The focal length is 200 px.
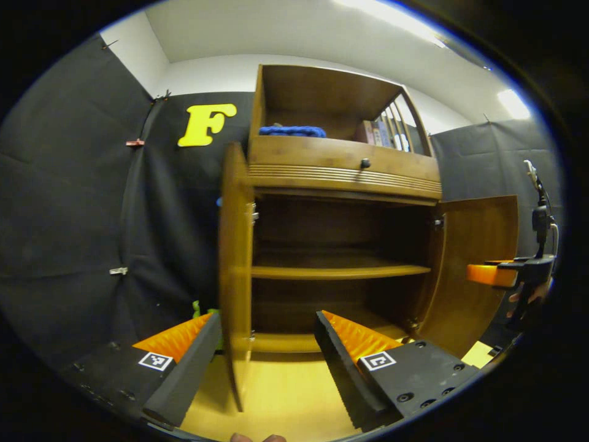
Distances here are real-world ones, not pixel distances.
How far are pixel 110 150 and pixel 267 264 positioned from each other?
851mm

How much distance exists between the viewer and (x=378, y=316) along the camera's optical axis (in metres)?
0.669

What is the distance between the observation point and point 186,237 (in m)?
0.791

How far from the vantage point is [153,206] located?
0.751m

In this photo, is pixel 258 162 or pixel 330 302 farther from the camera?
pixel 330 302

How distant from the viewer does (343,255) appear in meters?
0.720

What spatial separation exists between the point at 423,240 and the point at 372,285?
0.373 metres

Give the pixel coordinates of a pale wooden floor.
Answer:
(273,393)

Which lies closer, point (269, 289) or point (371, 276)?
point (371, 276)

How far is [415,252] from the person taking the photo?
1.876 feet

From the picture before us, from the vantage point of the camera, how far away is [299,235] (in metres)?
0.821

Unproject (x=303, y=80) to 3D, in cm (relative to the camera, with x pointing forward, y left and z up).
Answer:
(58.3, -6.3, 62.6)

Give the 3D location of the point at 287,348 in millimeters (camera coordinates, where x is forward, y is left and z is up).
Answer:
(495, 5, -452)

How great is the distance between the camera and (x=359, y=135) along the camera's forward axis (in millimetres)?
797

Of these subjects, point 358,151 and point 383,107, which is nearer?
point 358,151

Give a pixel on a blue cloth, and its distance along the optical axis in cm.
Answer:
(292, 130), 49.1 cm

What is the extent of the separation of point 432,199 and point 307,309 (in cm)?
69.0

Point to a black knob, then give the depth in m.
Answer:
(365, 163), 0.436 m

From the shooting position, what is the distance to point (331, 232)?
826 millimetres

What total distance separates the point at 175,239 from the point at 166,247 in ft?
0.236

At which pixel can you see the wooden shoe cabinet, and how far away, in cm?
[341, 178], 45.0 cm
